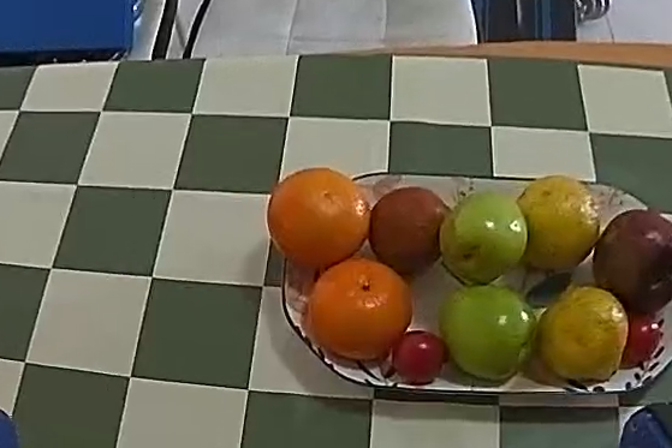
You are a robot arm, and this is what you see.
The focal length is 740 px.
Is the claim 'the green apple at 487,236 is not on the left side of the photo' correct? Format: JSON
=> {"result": "yes"}
For an arm entering from the right edge of the camera's view, which of the brownish fruit at 641,257 or the green apple is first in line? Format: JSON
=> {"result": "the brownish fruit"}
